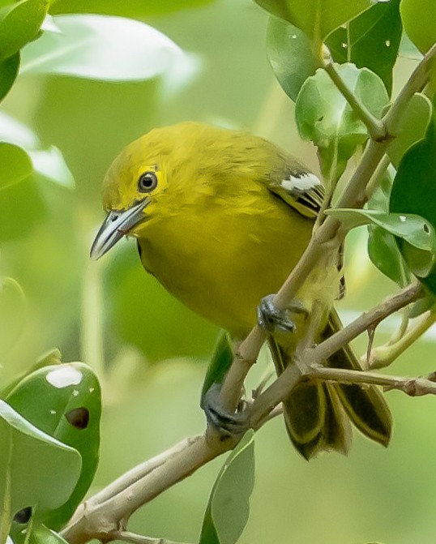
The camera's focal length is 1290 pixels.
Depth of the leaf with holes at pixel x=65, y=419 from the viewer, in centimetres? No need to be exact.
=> ~31 cm
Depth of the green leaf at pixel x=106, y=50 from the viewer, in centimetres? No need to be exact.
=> ~38 cm
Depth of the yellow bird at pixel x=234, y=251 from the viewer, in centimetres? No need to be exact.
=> ~39 cm
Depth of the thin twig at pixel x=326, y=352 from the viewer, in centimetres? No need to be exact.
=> ~29 cm
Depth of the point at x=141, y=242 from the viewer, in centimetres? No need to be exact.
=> ~40 cm
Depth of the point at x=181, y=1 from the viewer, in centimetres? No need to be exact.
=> ~36 cm
